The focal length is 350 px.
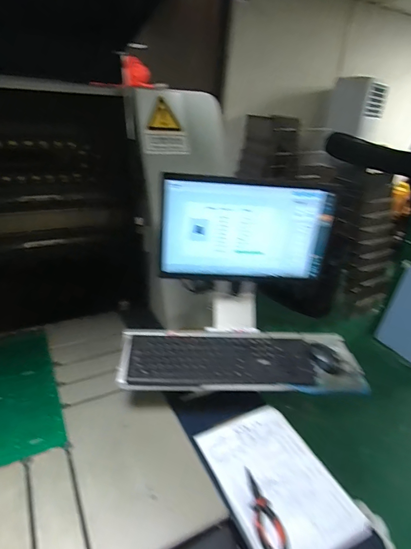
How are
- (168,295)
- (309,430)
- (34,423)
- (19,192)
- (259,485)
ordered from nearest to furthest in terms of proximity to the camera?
(259,485)
(34,423)
(168,295)
(19,192)
(309,430)

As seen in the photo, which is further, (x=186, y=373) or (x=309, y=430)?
(x=309, y=430)

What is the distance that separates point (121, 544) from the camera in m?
0.590

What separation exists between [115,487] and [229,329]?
0.463 meters

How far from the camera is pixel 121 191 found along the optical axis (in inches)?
54.00

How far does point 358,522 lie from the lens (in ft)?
2.151

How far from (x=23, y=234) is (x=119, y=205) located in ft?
1.240

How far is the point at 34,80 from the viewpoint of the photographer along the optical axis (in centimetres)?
121.9

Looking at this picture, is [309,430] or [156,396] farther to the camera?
[309,430]

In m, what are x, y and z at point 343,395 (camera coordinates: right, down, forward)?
(0.792, 0.694, 2.023)

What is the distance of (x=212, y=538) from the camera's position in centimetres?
61.8

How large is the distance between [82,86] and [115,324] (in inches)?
32.48

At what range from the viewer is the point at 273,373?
861 mm

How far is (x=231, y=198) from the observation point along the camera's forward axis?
0.844 meters

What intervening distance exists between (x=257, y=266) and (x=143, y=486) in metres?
0.561

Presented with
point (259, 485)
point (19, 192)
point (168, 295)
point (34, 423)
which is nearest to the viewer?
point (259, 485)

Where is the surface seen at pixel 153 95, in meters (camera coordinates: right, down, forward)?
(-0.165, -0.565, 1.113)

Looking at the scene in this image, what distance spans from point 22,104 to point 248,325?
64.31 inches

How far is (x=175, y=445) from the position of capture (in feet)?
2.468

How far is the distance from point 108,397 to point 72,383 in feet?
0.358

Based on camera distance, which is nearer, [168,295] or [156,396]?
[156,396]

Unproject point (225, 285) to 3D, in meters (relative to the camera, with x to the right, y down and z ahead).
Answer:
(0.056, 0.031, 1.001)

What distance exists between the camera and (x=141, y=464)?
71.6 centimetres
